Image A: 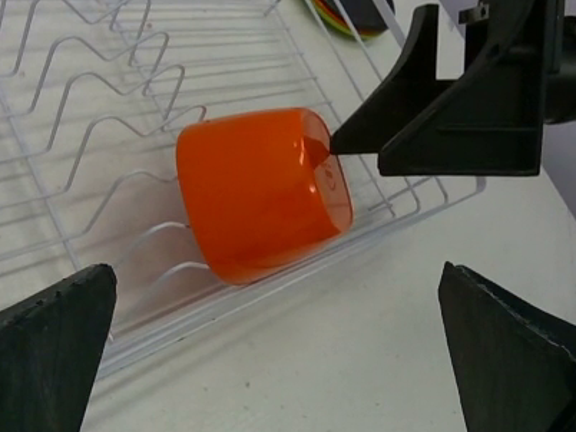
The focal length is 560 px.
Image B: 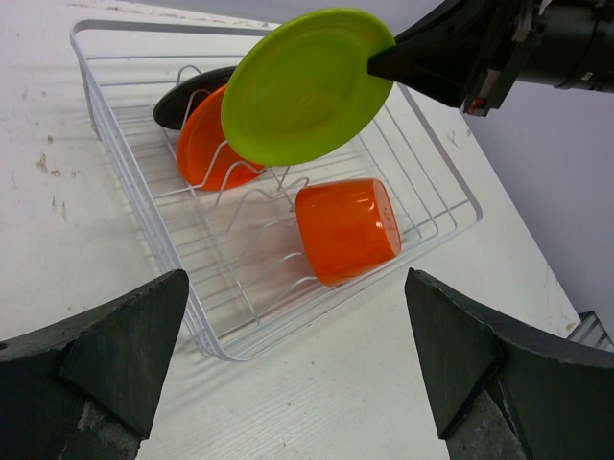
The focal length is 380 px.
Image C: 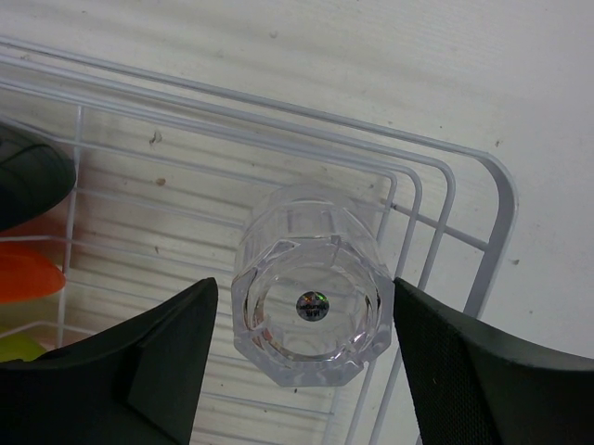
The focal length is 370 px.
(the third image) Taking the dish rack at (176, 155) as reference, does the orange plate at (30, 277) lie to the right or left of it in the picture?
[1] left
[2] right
[1]
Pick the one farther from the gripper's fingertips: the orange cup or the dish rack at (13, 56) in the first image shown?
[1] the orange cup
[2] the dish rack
[2]
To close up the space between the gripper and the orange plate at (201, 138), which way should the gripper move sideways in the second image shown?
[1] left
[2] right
[1]
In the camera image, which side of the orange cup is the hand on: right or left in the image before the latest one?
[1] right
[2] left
[2]
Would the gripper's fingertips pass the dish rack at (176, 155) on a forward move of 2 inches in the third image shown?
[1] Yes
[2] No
[2]
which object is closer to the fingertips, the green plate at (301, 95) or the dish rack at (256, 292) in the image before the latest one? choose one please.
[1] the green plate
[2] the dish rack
[1]
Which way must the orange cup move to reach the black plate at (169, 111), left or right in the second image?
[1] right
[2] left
[2]
